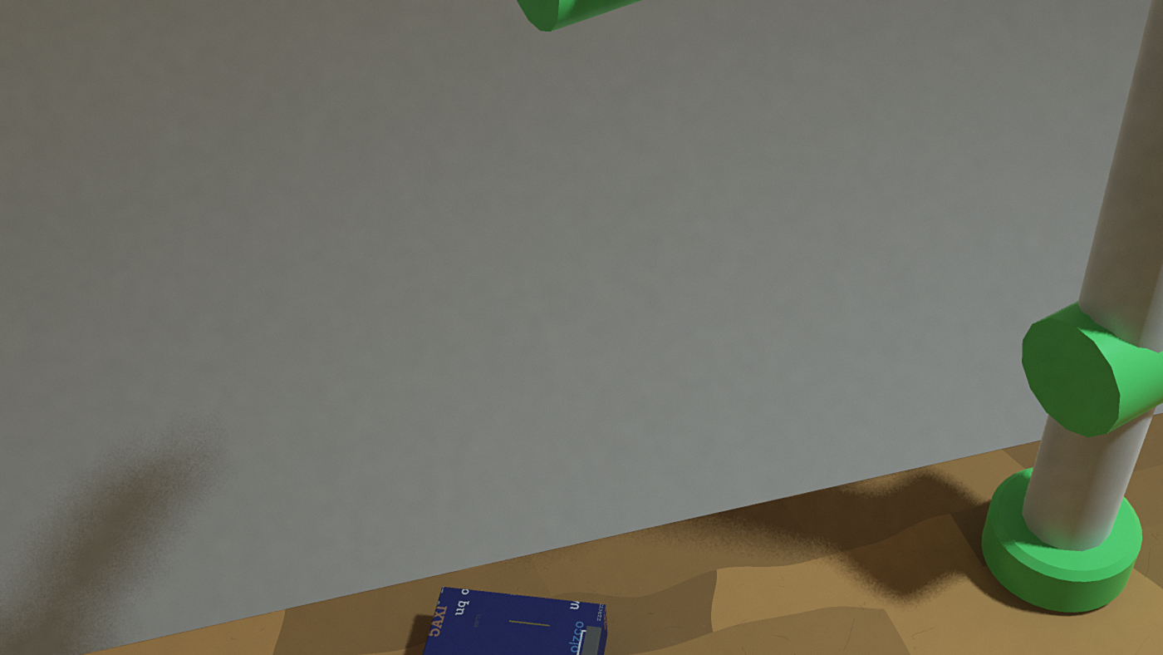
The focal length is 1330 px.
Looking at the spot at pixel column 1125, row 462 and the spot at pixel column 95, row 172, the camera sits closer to the spot at pixel column 1125, row 462.
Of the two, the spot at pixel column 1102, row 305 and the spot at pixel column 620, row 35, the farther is the spot at pixel column 620, row 35.
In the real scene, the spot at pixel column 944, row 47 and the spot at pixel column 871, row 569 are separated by 2.10m, point to point.
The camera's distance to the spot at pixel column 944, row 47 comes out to 2.64m.
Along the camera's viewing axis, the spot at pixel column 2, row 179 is 2.46m out.
